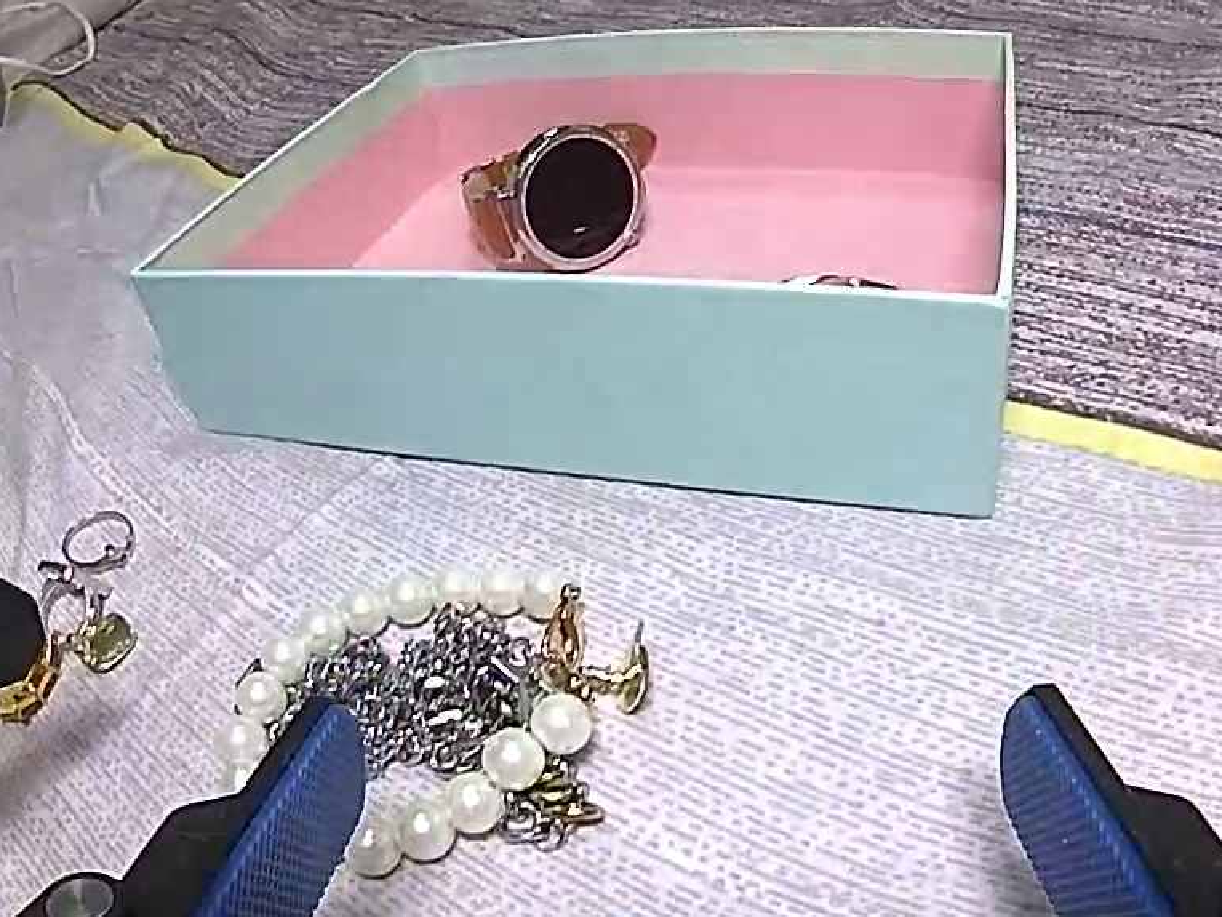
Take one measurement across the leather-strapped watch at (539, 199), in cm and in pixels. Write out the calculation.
Actual size ~ 5.0 cm
Edges: (466, 202), (644, 196)
Size in the image = sqrt((644 - 466)**2 + (202 - 196)**2) = 178 px
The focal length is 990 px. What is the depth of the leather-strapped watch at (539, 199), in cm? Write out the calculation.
Distance = focal length * actual size / size in the image = 990 * 5.0 / 178 = 27.8 cm
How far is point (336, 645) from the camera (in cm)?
17.5
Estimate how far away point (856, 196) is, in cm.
28.5
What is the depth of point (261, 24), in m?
0.472
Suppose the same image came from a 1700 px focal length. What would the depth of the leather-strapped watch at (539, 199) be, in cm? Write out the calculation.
Distance = focal length * actual size / size in the image = 1700 * 5.0 / 178 = 47.8 cm
